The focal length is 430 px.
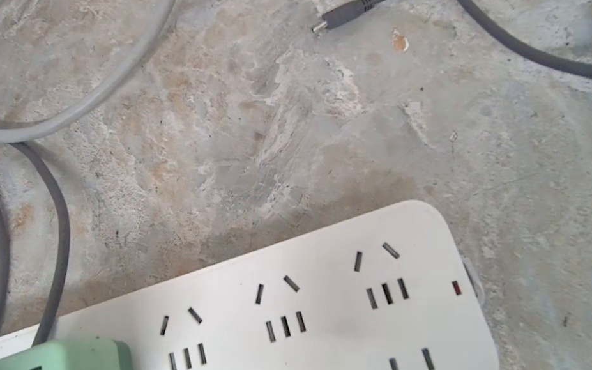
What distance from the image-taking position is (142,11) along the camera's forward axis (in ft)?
0.812

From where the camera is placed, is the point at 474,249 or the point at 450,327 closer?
the point at 450,327

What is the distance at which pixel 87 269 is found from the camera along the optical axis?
217mm

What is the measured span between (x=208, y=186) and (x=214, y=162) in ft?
0.040

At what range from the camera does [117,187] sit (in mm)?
225

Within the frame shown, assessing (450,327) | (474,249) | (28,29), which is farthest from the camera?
(28,29)

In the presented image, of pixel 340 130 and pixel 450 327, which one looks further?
pixel 340 130

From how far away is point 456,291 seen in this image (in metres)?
0.173

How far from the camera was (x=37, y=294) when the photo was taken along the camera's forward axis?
216mm

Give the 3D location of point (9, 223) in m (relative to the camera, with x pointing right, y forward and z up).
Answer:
(-0.158, 0.226, -0.019)

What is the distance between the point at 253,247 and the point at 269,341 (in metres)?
0.049

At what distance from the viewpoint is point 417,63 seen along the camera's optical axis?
0.226m

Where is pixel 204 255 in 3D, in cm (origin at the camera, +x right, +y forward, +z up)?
(-4.6, 21.3, -3.3)

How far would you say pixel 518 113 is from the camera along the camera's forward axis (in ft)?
0.709

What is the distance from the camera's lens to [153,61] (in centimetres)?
24.0

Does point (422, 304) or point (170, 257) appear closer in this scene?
point (422, 304)

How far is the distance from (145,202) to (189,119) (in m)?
0.048

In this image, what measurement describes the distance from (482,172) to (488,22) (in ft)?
0.228

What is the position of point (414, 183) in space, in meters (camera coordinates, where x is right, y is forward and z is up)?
(0.056, 0.213, 0.001)

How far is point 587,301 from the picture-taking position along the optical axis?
0.645 feet

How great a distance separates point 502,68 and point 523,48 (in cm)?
1.7

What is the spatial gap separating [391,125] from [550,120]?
0.074m

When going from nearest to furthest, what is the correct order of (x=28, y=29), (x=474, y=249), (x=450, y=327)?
(x=450, y=327)
(x=474, y=249)
(x=28, y=29)
